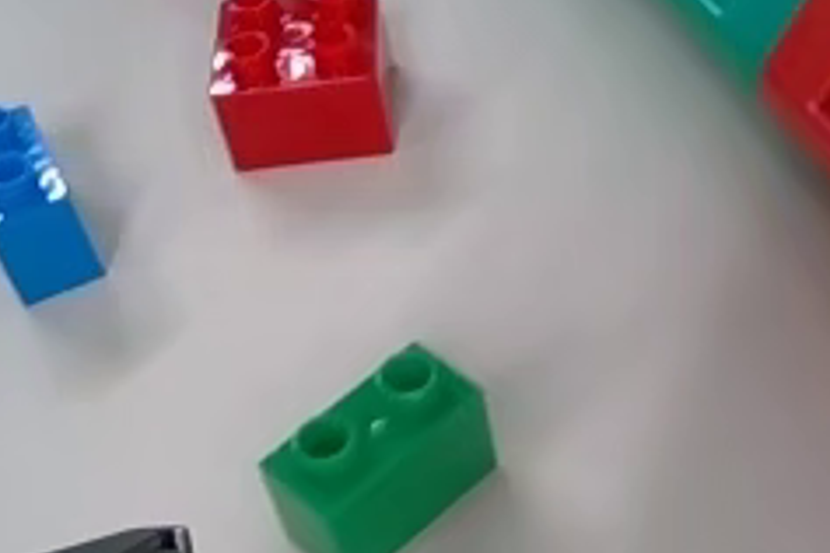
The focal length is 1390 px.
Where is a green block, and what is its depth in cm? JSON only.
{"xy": [383, 463], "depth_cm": 20.5}
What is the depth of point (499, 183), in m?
0.27
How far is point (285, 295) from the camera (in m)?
0.26
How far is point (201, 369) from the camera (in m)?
0.24
